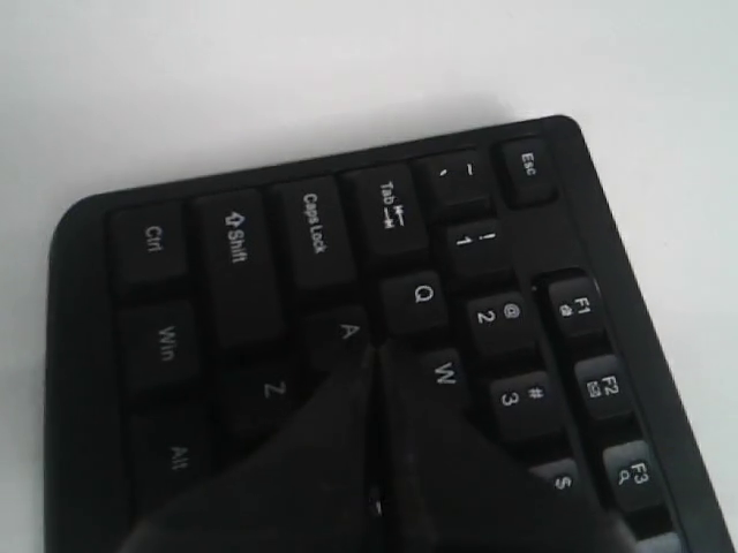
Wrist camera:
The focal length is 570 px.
**Question:** How big a vertical shift, in the gripper's own frame, aims the gripper at the keyboard at [209, 296]? Answer in millimeters.
**Answer:** 18 mm up

**Question:** Give the along-axis distance from the fingertip plane to the keyboard at [209, 296]. Answer in millimeters.
**Answer:** 19 mm

**Question:** need to line the fingers up with the keyboard at [209, 296], which way, left or right?
**Answer:** Left

